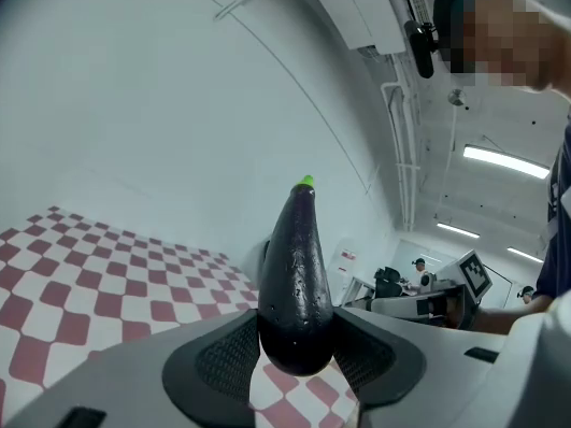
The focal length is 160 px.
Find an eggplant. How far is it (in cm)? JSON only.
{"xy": [294, 302], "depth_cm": 9.5}
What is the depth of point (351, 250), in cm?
204.0
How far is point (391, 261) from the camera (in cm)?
468.1
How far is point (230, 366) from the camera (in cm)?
6.9
